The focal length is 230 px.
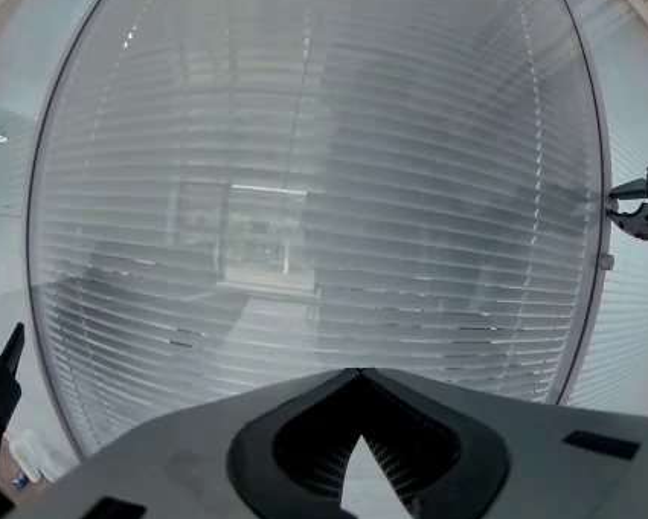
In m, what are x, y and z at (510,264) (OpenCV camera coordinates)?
(0.262, 0.008, 0.264)

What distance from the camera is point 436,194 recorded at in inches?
10.15

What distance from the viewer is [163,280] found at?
0.904ft

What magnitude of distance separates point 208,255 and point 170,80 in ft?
0.84

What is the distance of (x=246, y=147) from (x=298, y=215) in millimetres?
106

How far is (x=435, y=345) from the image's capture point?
0.910ft

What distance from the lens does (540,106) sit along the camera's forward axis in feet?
0.80

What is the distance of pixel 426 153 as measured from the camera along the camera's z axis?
0.830 feet

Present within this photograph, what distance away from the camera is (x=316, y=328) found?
0.910 feet

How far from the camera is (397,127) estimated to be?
250mm

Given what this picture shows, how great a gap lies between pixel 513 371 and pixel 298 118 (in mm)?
494

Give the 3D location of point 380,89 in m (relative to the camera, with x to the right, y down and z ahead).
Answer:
(0.066, -0.216, 0.245)

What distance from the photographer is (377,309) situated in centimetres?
27.4

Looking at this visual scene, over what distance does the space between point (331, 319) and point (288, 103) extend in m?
0.27

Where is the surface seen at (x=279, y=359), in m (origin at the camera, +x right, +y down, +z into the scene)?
(-0.058, 0.128, 0.283)

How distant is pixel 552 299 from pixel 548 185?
0.19m

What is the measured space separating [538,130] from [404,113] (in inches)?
9.81

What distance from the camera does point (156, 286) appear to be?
0.908ft
